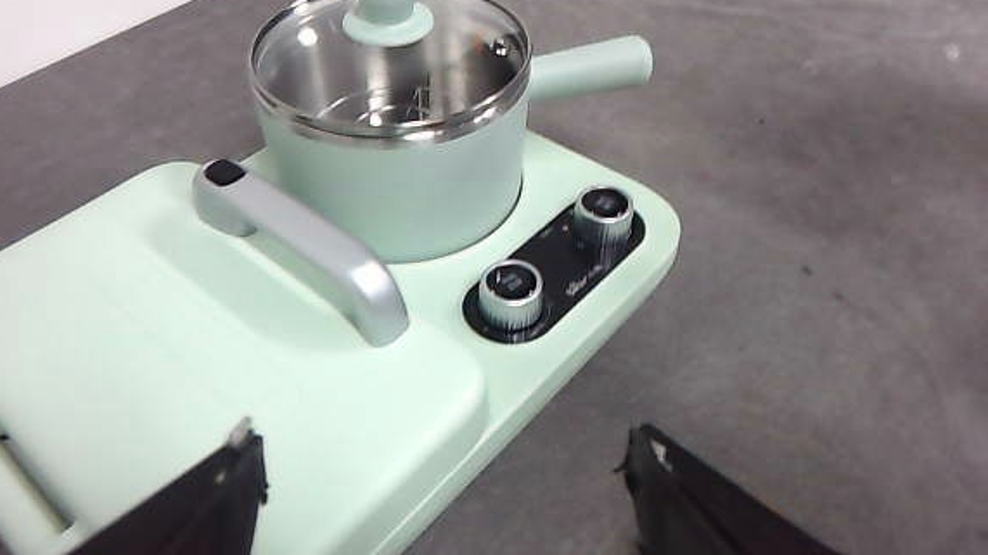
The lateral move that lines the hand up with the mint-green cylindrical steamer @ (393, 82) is 31 mm left.
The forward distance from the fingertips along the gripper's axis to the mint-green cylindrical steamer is 343 mm.
